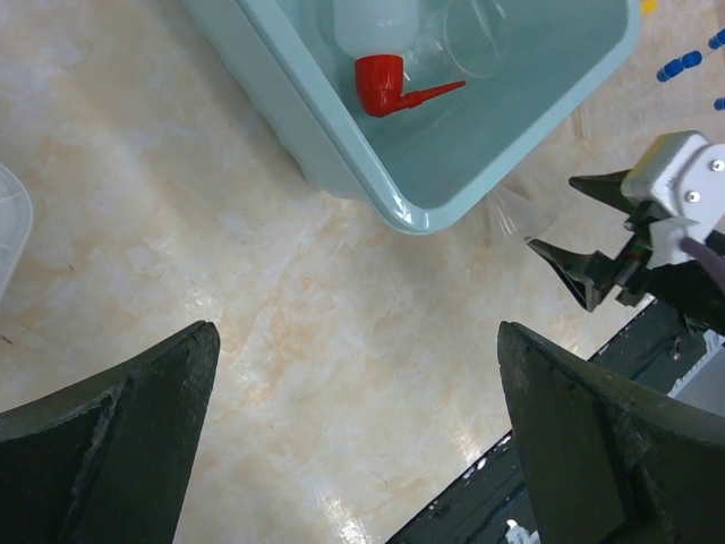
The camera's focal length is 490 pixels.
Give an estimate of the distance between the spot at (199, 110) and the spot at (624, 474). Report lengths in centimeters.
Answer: Around 32.1 cm
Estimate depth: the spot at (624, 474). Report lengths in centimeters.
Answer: Around 8.0 cm
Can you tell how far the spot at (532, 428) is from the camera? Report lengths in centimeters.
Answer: Around 12.0 cm
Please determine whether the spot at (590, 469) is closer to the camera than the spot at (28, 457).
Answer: Nope
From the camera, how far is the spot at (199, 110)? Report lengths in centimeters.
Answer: Around 32.5 cm
